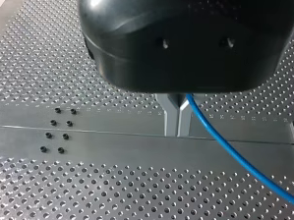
Would point <48, 208> be farther from the viewpoint than point <7, 103>?
Nope.
What's the depth to point <229, 176>?
Looks like 0.487 m.
Estimate how far from the lens point <26, 126> is.
About 0.557 m from the camera.
Estimate, in the real 3D scene, the distance from point <78, 158> to point <263, 97>.
0.380 m or so.
Is it the case that point <263, 97> lies farther from the camera than point <78, 158>?
Yep.
Quick sanity check: point <274, 112> more than 0.38 m out from the camera?
Yep.
